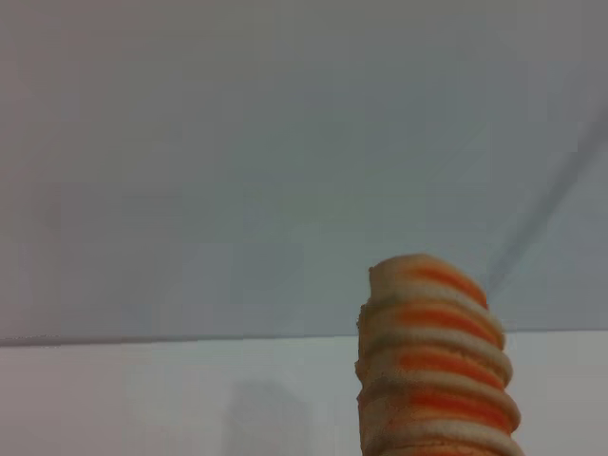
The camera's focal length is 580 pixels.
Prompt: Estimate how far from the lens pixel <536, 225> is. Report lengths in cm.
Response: ~40.8 cm

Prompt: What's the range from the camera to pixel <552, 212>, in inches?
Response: ~15.8 in

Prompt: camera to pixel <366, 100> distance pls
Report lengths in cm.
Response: ~30.9 cm

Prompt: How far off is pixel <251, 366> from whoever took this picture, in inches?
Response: ~16.8 in

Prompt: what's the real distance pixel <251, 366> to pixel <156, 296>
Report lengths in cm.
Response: ~9.0 cm

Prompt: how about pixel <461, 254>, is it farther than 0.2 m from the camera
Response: yes

